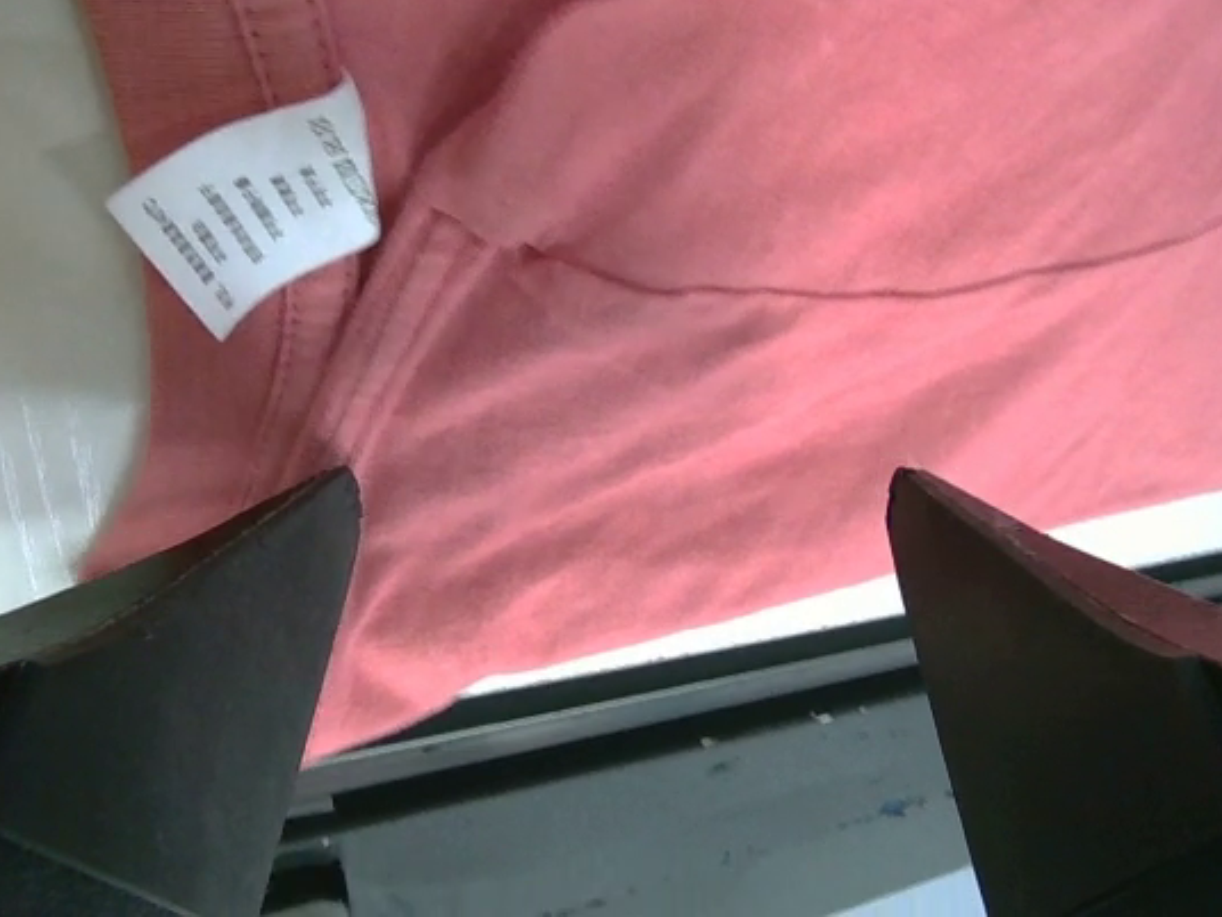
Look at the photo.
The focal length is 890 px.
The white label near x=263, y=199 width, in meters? 0.033
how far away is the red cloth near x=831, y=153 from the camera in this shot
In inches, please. 5.9
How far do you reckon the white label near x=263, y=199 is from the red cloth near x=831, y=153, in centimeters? 9.1
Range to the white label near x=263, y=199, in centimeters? 12.2
